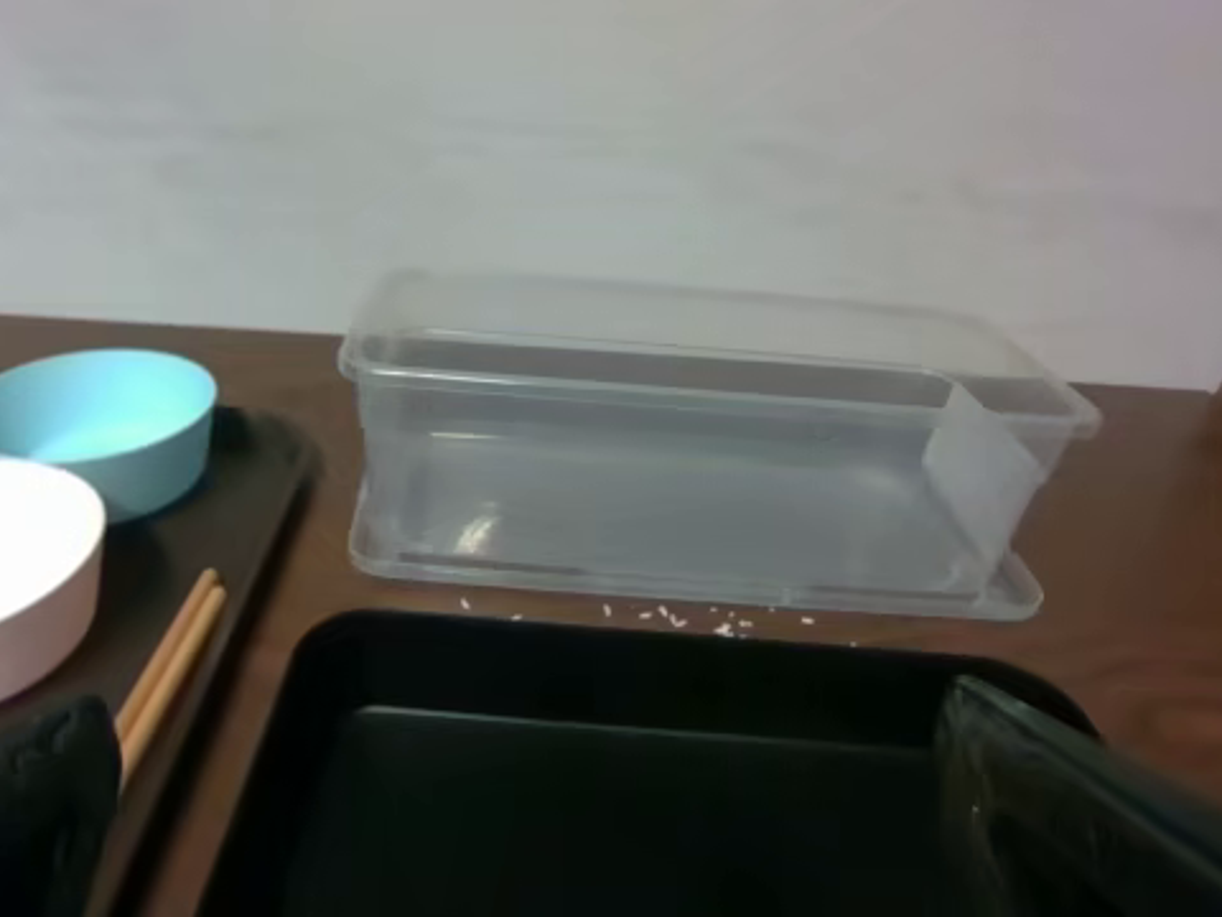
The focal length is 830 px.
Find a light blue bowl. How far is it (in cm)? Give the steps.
Position in the image: (98, 411)
Endpoints: (9, 371), (203, 466)
Size in pixels = sqrt((203 - 9)^2 + (466 - 371)^2) = 216 px
Actual size: about 11.4 cm
Distance = focal length * actual size / size in pixels = 830 * 11.4 / 216 = 43.8 cm
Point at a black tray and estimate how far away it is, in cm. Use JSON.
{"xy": [518, 767], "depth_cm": 29.3}
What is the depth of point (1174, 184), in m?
0.551
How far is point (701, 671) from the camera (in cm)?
30.2
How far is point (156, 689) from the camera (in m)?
0.302
